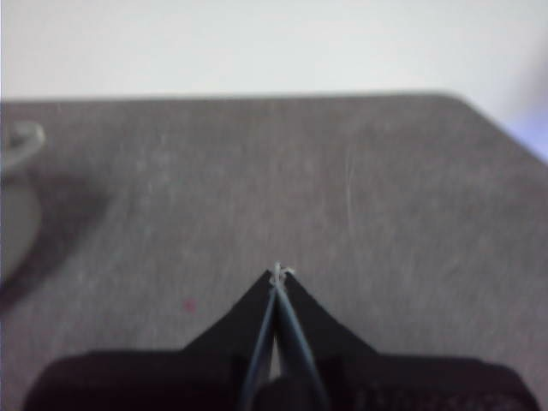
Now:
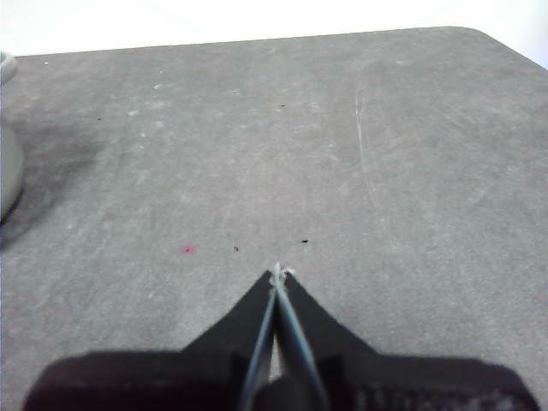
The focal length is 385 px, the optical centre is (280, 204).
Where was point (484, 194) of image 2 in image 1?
[457, 263]
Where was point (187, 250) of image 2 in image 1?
[189, 305]
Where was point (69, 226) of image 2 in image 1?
[81, 277]
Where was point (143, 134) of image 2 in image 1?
[150, 187]
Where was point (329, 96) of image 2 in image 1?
[322, 157]
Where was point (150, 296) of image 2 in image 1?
hidden
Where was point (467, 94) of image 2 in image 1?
[447, 163]
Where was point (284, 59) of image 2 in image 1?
[282, 118]
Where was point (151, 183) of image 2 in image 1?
[157, 237]
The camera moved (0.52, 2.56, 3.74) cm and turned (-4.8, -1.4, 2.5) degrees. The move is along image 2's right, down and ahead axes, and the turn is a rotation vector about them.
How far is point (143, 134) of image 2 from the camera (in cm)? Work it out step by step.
Same point in image 1: (150, 187)
Lens distortion: small
Without the rotation = (150, 187) rotated by (4.8, 1.4, -2.5) degrees = (158, 160)
Parallax in y = 160 - 134 = 26 px
Pixels from centre = 160 - 204 = -44 px
Depth = (focal length · move down - pixels from centre · move ahead) / parallax = (385 · 2.56 - (-44) · 3.74) / 26 = (985.6 - (-164.56)) / 26 = 1150.16 / 26 = 44.2 cm
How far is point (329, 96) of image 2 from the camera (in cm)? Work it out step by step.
Same point in image 1: (322, 157)
Lens distortion: small
Without the rotation = (322, 157) rotated by (4.8, 1.4, -2.5) degrees = (329, 122)
Parallax in y = 122 - 96 = 26 px
Pixels from centre = 122 - 204 = -82 px
Depth = (focal length · move down - pixels from centre · move ahead) / parallax = (385 · 2.56 - (-82) · 3.74) / 26 = (985.6 - (-306.68)) / 26 = 1292.28 / 26 = 49.7 cm
